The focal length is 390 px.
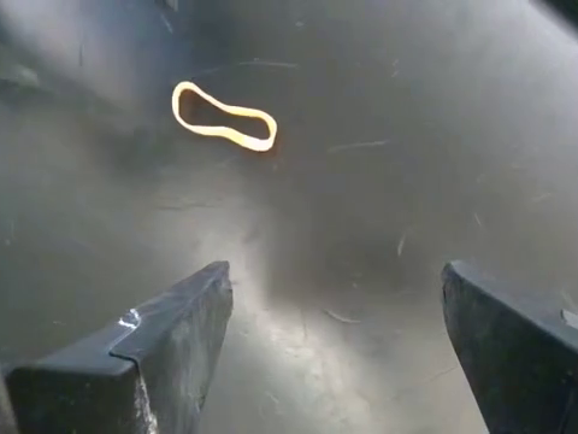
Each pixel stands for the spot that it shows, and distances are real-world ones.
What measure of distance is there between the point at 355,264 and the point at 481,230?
0.075 metres

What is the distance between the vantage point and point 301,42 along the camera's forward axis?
0.824 feet

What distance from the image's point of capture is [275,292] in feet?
0.781

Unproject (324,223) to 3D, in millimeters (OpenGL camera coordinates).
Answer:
(22, -4, -237)

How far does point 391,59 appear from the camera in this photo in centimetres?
24.1

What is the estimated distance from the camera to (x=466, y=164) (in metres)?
0.228

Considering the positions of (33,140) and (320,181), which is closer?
(320,181)

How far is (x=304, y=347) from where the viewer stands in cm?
23.2

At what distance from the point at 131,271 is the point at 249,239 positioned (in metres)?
0.079

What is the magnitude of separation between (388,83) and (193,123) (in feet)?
0.416

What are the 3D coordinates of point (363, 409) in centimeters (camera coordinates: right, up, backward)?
(4.3, -11.1, -22.3)

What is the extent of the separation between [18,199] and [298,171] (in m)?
0.192

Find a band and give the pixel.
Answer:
[224,116]

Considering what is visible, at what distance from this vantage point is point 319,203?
0.239 meters

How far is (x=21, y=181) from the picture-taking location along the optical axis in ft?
0.897

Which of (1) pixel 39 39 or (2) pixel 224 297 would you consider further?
(1) pixel 39 39

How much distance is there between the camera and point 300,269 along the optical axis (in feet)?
0.777

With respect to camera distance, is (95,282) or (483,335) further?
(95,282)
